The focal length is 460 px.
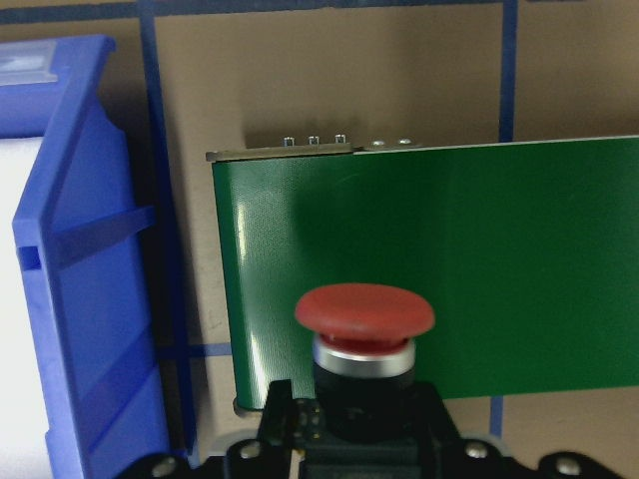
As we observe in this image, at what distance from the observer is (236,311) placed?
273 mm

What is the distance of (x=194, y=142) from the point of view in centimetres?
31.8

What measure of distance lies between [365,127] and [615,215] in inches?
6.35

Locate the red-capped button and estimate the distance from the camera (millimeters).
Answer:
(364, 320), 145 millimeters

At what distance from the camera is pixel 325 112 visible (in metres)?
0.316

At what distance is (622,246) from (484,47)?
15.4cm

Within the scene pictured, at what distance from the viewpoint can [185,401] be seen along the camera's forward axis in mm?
357

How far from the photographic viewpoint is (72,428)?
207 millimetres

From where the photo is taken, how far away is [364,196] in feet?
0.854

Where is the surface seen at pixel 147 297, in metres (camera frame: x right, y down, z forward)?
(-0.125, 0.041, 0.332)

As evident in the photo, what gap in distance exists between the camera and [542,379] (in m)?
0.282

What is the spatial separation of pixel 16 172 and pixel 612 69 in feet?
1.309

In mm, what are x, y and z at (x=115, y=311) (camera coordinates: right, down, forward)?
(-123, 42, 275)

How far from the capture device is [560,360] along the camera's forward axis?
0.920 ft

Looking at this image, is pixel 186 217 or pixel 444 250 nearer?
pixel 444 250

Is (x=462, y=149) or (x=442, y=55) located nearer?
(x=462, y=149)

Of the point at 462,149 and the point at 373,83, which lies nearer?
the point at 462,149

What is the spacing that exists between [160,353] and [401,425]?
0.259 meters
